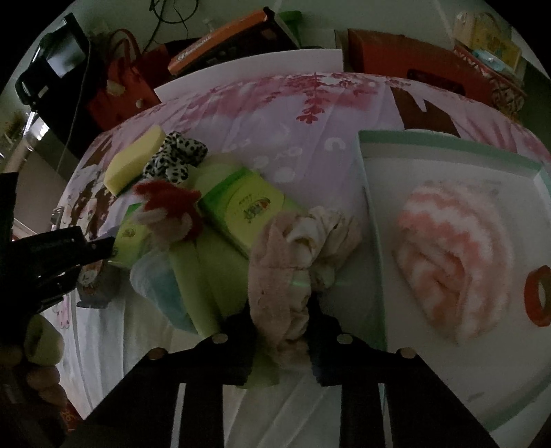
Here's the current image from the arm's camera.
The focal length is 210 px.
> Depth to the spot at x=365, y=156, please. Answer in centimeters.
16.2 cm or so.
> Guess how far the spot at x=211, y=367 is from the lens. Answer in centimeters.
Somewhere near 6.3 cm.
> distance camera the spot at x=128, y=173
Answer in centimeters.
Around 19.9 cm.
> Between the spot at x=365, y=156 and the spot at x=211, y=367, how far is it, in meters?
Roughly 0.184 m.
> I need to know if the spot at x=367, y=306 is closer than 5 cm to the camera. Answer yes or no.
No.
